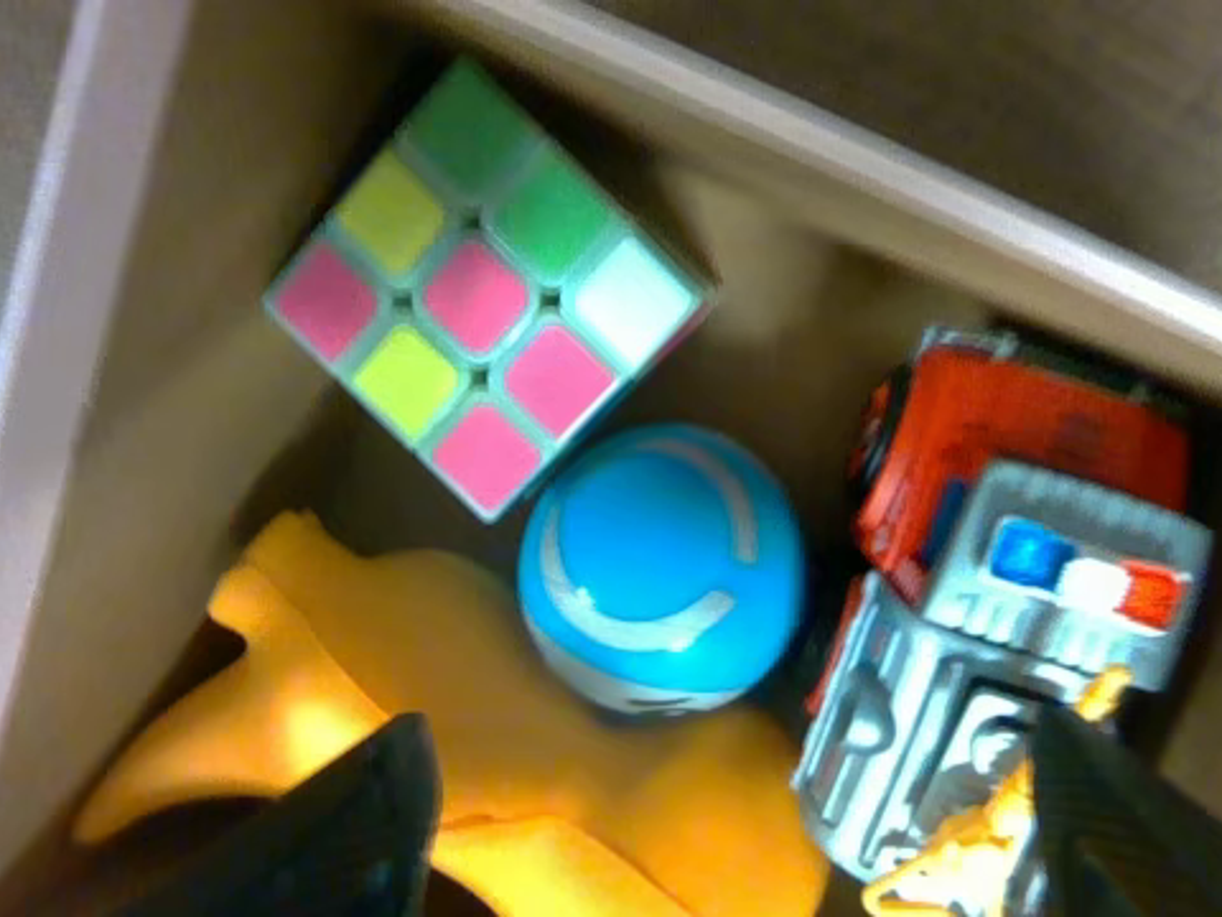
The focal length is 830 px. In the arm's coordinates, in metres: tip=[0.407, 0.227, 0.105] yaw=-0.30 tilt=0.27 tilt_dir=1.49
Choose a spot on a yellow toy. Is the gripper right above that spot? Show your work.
Yellow toy: at (607, 818)
Spot straight below the gripper: (730, 596)
Gap right in the image ≈ -0.023 m
Gap up in the image ≈ -0.044 m
Image right, in the arm's axes = (cos(yaw), sin(yaw)) = (cos(-0.30), sin(-0.30)) = (0.955, -0.296)
Image up, in the arm's axes = (-sin(yaw), cos(yaw)) = (0.296, 0.955)
Move = gap right · image right + gap up · image up = -0.023 · (0.955, -0.296) + (-0.044) · (0.296, 0.955) = (-0.035, -0.035) m
New position = tip + move = (0.407, 0.227) + (-0.035, -0.035) = (0.372, 0.192) m
Distance to move = √((-0.035)² + (-0.035)²) = 0.049 m
Lined up (within 0.02 m)? 0.049 ≥ 0.02, so no
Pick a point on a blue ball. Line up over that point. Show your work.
Blue ball: at (663, 543)
Spot straight below the gripper: (730, 596)
Gap right in the image ≈ -0.012 m
Gap up in the image ≈ 0.010 m
Image right, in the arm's axes = (cos(yaw), sin(yaw)) = (cos(-0.30), sin(-0.30)) = (0.955, -0.296)
Image up, in the arm's axes = (-sin(yaw), cos(yaw)) = (0.296, 0.955)
Move = gap right · image right + gap up · image up = -0.012 · (0.955, -0.296) + 0.010 · (0.296, 0.955) = (-0.009, 0.013) m
New position = tip + move = (0.407, 0.227) + (-0.009, 0.013) = (0.398, 0.240) m
Distance to move = √((-0.009)² + 0.013²) = 0.016 m
Already lined up (within 0.02 m)? 0.016 < 0.02, so yes
